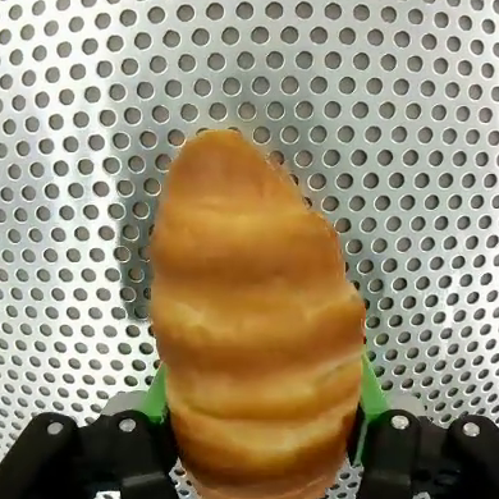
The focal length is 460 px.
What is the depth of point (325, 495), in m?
0.185
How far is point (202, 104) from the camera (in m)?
0.126
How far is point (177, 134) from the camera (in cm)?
12.9
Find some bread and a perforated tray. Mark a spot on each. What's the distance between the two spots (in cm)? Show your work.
Bread: at (256, 311), depth ~ 9.6 cm
Perforated tray: at (452, 77), depth ~ 12.6 cm
Offset in the image plane ~ 8.5 cm
Depth offset = 12.6 - 9.6 = 3.0 cm
Straight-line distance = sqrt(offset in the image plane**2 + depth offset**2) = sqrt(8.5**2 + 3.0**2) = 9.0 cm
